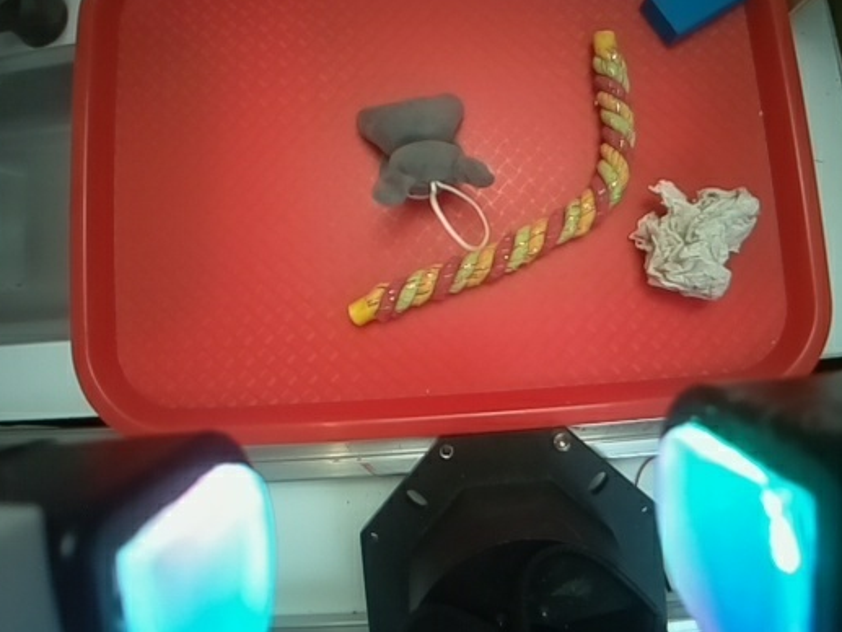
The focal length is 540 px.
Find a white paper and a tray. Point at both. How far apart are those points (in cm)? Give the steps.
White paper: at (696, 241), depth ~ 26.6 cm
Tray: at (98, 204), depth ~ 28.4 cm
Offset across the image ~ 31.8 cm
Depth offset = 28.4 - 26.6 = 1.8 cm
Straight-line distance = sqrt(offset across the image**2 + depth offset**2) = sqrt(31.8**2 + 1.8**2) = 31.9 cm
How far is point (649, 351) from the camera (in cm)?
29.0
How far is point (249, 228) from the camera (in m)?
0.292
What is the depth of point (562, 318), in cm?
29.1
